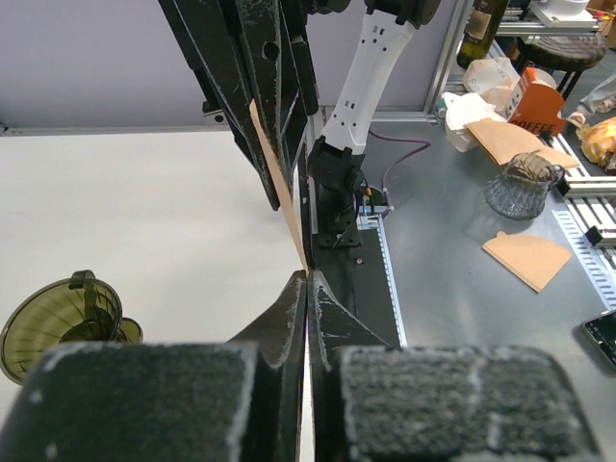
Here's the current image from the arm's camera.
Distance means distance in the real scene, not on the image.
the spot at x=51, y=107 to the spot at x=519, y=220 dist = 103 cm.
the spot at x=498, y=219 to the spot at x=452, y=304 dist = 22 cm.
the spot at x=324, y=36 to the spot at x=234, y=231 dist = 45 cm.
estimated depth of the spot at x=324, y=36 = 78 cm.
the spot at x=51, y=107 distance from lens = 85 cm.
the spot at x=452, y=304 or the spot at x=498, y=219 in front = The spot at x=452, y=304.
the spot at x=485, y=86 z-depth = 89 cm.
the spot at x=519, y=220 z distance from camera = 70 cm.
